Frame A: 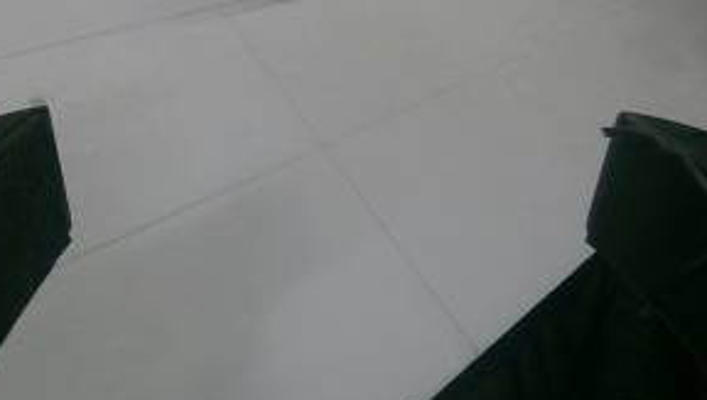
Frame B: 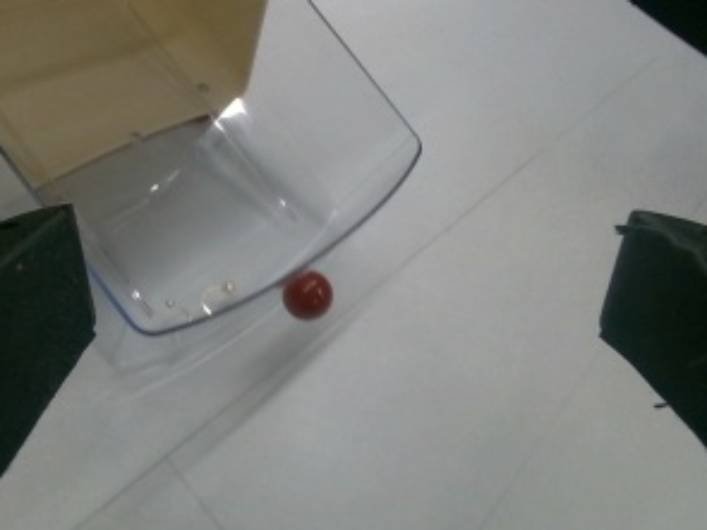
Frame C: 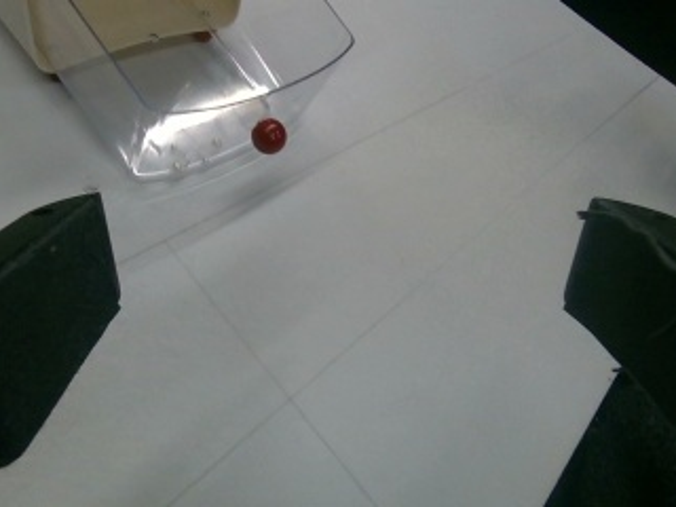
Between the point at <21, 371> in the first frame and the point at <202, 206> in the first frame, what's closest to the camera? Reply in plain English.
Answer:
Checking the point at <21, 371> in the first frame against the point at <202, 206> in the first frame, the one with less depth is the point at <21, 371> in the first frame.
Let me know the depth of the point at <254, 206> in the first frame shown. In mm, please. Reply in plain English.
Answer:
The range from the camera to the point at <254, 206> in the first frame shown is 209 mm.
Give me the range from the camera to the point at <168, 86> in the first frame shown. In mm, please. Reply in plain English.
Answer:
The estimated depth of the point at <168, 86> in the first frame shown from the camera is 221 mm.
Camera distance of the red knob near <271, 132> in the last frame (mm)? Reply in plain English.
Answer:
The range from the camera to the red knob near <271, 132> in the last frame is 217 mm.
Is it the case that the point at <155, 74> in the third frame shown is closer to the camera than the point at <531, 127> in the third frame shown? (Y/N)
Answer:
Y
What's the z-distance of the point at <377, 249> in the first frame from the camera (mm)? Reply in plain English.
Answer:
The z-distance from the camera to the point at <377, 249> in the first frame is 223 mm.
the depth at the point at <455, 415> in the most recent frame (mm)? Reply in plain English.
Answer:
The point at <455, 415> in the most recent frame is at a depth of 215 mm.
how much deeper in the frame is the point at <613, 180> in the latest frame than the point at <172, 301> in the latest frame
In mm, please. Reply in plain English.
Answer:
Relative to the point at <172, 301> in the latest frame, the point at <613, 180> in the latest frame is further back by 181 mm.
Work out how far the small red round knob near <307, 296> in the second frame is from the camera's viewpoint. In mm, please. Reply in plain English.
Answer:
The small red round knob near <307, 296> in the second frame has a depth from the camera of 171 mm.
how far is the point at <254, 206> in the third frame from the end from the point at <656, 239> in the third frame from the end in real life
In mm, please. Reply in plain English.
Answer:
From the point at <656, 239> in the third frame from the end to the point at <254, 206> in the third frame from the end it is 153 mm.
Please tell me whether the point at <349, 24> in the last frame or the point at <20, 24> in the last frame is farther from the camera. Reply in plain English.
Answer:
For the point at <349, 24> in the last frame versus the point at <20, 24> in the last frame, the deeper object is the point at <349, 24> in the last frame.
